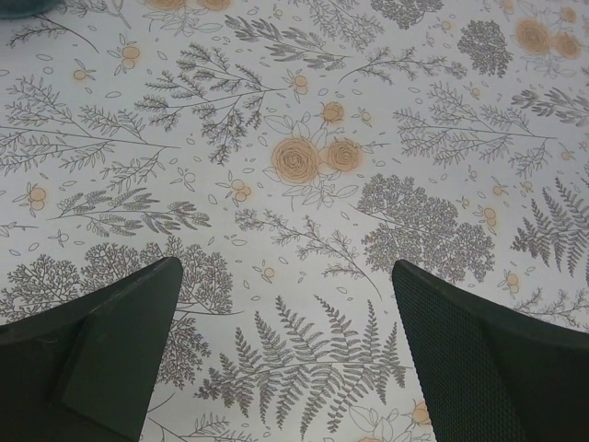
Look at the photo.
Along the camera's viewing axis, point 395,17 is 13.2 in out.
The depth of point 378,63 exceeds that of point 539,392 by 10.1 in.
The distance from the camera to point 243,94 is 11.6 in.
